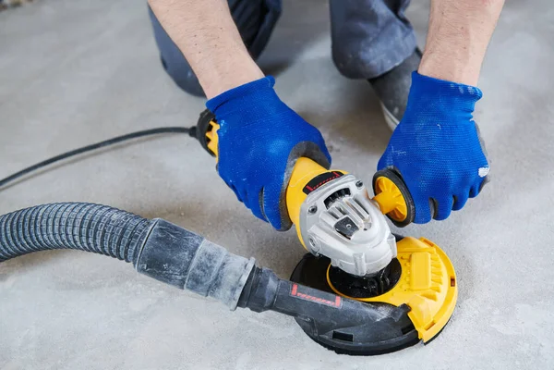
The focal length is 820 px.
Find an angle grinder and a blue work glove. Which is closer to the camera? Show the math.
Angle grinder: pixel (363, 254), depth ≈ 84.5 cm
Blue work glove: pixel (263, 146), depth ≈ 94.0 cm
Comparison: 84.5 < 94.0
Answer: angle grinder
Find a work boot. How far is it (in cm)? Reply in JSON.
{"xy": [395, 88], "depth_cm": 116.6}
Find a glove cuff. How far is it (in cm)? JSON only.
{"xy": [441, 95], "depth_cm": 93.0}
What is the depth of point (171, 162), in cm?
118.2
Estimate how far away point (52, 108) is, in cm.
132.4
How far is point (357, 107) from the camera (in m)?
1.238
